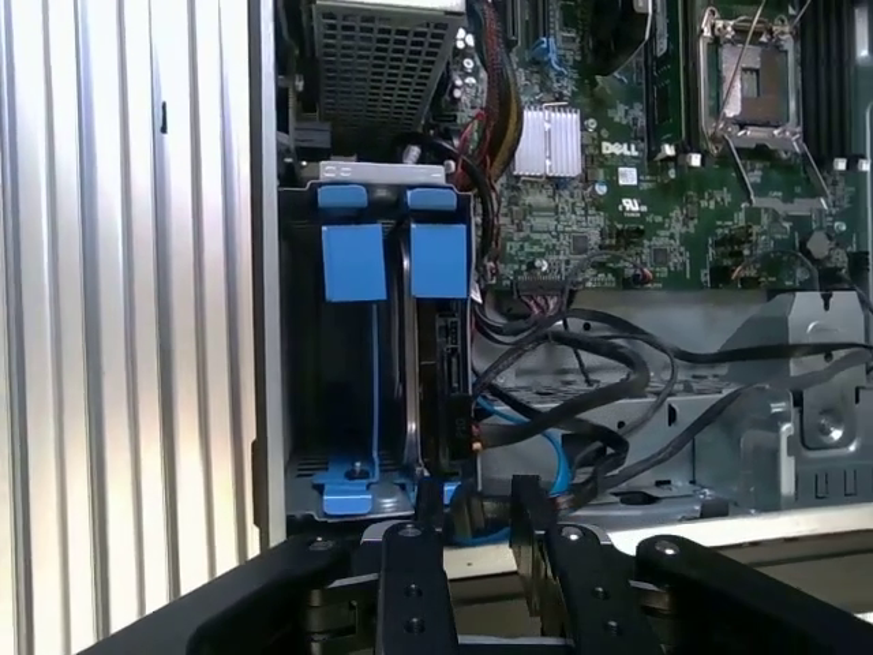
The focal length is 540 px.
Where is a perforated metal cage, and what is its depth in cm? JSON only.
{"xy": [375, 60], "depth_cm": 21.4}
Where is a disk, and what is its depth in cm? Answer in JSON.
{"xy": [444, 356], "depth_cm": 19.7}
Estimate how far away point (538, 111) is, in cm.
33.4
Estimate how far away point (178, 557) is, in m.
0.321
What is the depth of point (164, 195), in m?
0.324
